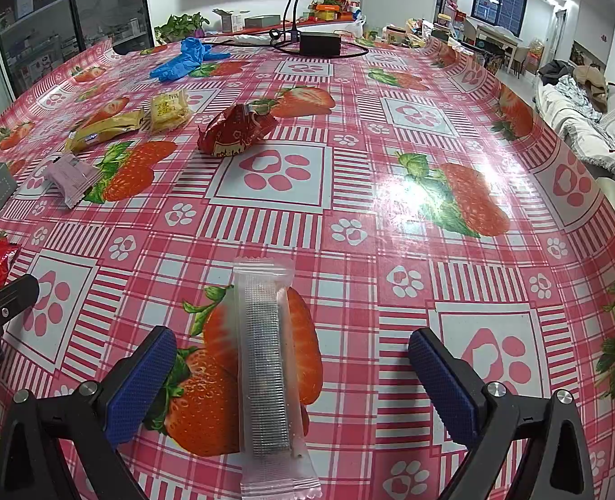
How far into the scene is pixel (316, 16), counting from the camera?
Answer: 227.1 cm
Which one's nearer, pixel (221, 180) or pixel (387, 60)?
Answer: Pixel (221, 180)
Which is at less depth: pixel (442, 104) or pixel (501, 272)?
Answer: Pixel (501, 272)
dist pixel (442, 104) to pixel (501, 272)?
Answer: 23.2 cm
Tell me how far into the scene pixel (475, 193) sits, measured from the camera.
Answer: 17.5 cm
